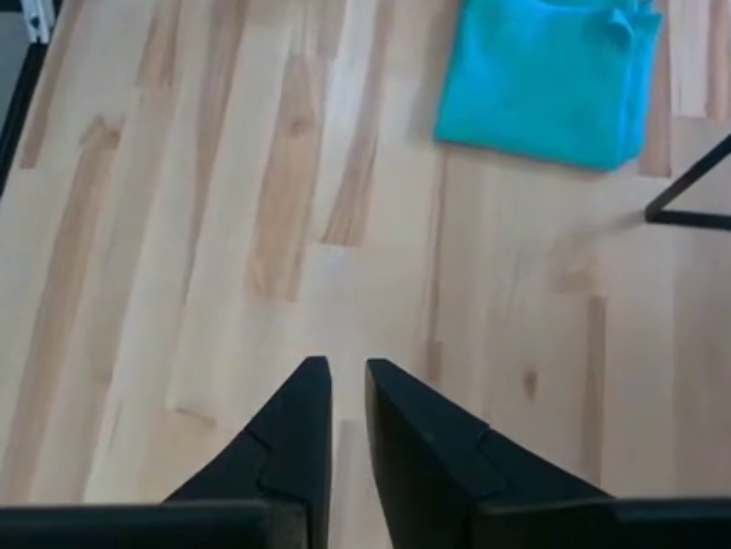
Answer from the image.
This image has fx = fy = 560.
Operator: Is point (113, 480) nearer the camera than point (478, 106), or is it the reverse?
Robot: Point (113, 480)
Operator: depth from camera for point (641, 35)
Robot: 18.3 inches
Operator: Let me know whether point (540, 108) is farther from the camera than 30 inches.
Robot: No
